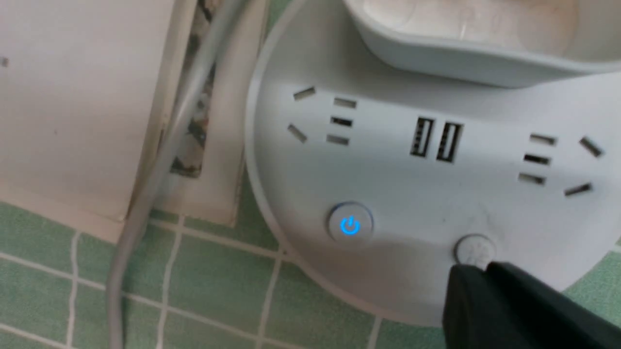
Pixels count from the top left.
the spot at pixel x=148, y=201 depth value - 16.1 cm.
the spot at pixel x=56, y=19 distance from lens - 15.2 cm.
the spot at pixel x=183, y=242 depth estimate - 19.7 cm.
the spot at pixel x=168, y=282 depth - 20.1 cm.
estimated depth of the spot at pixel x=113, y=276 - 17.7 cm.
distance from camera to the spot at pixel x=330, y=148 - 15.0 cm.
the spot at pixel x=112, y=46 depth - 15.1 cm.
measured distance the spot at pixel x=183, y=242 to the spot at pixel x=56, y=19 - 9.9 cm.
